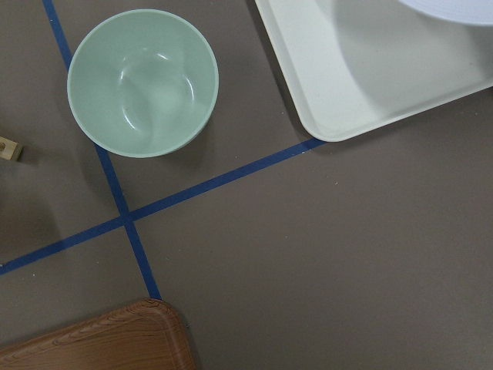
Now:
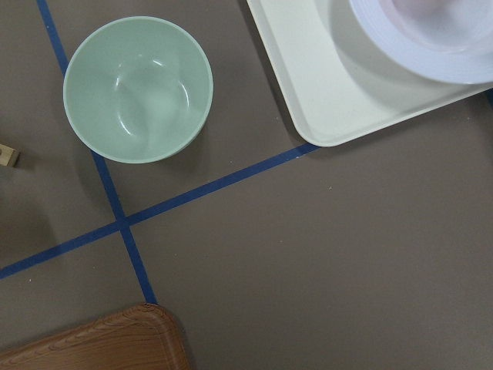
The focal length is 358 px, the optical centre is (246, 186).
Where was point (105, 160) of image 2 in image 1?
[109, 154]
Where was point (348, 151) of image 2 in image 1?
[354, 146]
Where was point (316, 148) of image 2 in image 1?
[322, 143]
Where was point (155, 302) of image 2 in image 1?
[159, 298]
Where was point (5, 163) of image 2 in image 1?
[8, 157]
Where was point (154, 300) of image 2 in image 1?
[158, 295]
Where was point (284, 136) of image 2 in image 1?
[290, 130]
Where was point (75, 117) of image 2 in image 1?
[79, 110]
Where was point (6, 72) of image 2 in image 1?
[10, 66]
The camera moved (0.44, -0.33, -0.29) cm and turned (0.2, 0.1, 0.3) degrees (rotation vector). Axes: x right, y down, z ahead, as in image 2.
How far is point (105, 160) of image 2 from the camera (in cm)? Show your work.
Match in image 1: (109, 154)
Lens distortion: small
Corrected for the turn = (109, 154) rotated by (-0.2, -0.1, -0.3) degrees = (108, 156)
Parallax in y = 156 - 160 = -4 px, too small to triangulate
Depth by eye ≈ 37.0 cm
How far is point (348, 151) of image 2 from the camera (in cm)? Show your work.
Match in image 1: (354, 146)
Lens distortion: small
Corrected for the turn = (354, 146) rotated by (-0.2, -0.1, -0.3) degrees = (353, 147)
Parallax in x = 353 - 348 = 5 px, too small to triangulate
Depth by eye ≈ 36.4 cm
